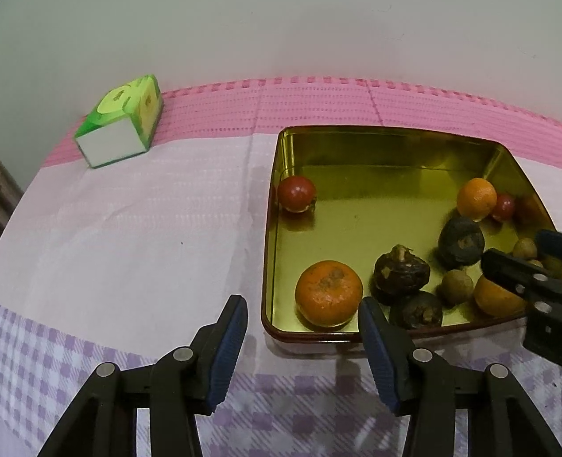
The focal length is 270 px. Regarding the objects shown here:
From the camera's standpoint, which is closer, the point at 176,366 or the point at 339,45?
the point at 176,366

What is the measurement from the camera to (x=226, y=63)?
1.216ft

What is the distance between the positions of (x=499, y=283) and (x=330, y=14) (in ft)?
1.273

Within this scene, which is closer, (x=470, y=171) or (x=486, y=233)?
(x=486, y=233)

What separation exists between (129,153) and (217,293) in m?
0.235

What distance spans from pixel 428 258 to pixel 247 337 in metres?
0.150

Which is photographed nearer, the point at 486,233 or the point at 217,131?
the point at 486,233

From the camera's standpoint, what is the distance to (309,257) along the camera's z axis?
0.204 m

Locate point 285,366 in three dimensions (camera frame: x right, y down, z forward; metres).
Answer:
(0.002, 0.088, 0.159)

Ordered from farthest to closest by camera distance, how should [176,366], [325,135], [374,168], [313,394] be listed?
[374,168] > [325,135] > [313,394] > [176,366]

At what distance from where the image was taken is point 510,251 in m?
0.185

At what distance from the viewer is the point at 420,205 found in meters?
0.224

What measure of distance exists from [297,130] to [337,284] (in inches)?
5.41

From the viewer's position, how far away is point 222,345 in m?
0.085

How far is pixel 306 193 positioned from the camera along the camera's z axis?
0.211m

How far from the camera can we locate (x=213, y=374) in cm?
7.3

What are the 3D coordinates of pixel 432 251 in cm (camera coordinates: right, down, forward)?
(12.2, 1.8, 19.6)

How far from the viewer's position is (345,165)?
254 mm

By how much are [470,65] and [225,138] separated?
40.9 cm

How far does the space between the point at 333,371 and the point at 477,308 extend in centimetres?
12.1

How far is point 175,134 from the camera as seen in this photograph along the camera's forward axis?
1.070ft

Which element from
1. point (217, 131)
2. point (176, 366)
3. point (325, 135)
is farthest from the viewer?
point (217, 131)

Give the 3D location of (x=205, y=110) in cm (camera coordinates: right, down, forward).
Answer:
(-11.0, -16.6, 35.1)
